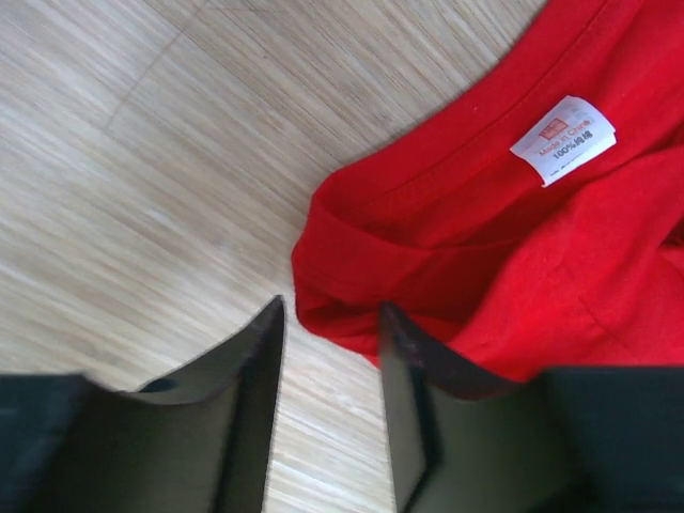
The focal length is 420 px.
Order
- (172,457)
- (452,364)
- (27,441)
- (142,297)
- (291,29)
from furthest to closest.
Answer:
(142,297)
(291,29)
(452,364)
(172,457)
(27,441)

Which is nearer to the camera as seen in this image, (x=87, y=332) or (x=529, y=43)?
(x=529, y=43)

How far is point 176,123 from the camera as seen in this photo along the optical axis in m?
0.13

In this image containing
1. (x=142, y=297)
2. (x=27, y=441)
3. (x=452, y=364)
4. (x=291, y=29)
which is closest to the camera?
(x=27, y=441)

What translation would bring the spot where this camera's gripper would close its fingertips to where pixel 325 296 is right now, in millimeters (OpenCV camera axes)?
(-3, -4, 10)

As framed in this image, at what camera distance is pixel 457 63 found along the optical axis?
0.444ft

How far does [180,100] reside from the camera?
0.423ft

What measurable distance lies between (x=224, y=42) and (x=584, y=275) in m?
0.16

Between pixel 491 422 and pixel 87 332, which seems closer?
pixel 491 422

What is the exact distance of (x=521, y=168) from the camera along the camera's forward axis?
0.15m

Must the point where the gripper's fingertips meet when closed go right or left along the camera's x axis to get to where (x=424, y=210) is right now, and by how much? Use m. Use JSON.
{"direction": "right", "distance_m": 0.033}

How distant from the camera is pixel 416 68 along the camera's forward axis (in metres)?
0.13

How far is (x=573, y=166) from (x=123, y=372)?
0.18 meters

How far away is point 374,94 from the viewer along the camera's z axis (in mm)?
136

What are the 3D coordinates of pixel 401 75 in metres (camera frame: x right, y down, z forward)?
(0.019, -0.059, 0.135)

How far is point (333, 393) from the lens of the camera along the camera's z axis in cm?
18.9

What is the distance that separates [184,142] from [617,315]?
18.7 centimetres

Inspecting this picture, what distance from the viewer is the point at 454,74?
137mm

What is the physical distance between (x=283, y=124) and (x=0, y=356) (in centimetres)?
13.9

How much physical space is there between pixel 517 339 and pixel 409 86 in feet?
0.38

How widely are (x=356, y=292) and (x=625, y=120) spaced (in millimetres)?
115

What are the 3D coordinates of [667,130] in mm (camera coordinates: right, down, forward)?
(118, -47, 152)

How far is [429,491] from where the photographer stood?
0.241 ft

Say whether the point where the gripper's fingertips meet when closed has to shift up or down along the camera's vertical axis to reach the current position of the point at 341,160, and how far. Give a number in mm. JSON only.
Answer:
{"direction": "up", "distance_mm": 52}

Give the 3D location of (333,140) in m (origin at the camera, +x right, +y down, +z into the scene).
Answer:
(-0.003, -0.040, 0.141)

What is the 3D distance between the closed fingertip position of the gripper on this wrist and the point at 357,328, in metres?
0.02
